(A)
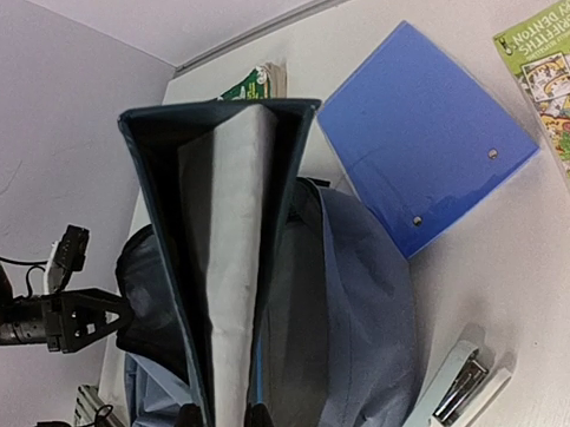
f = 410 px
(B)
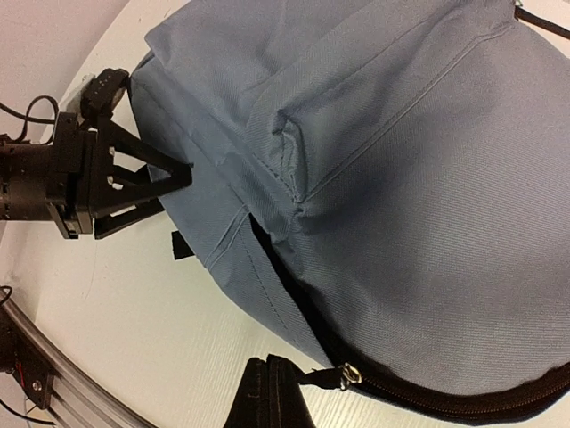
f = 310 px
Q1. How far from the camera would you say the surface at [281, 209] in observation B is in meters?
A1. ~0.209 m

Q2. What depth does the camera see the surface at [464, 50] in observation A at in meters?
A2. ~0.359 m

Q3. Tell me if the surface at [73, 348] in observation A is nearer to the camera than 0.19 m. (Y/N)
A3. N

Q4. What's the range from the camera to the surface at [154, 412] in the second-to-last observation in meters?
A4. ~0.462 m

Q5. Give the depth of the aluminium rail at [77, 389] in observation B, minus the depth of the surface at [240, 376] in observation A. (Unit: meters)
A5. 0.195 m

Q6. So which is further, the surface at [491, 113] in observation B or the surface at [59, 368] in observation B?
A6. the surface at [59, 368] in observation B

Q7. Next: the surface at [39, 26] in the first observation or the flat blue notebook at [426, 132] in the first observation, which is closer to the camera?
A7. the flat blue notebook at [426, 132] in the first observation

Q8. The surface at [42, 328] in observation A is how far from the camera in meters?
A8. ~0.391 m

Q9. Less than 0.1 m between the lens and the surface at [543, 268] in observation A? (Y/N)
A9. N

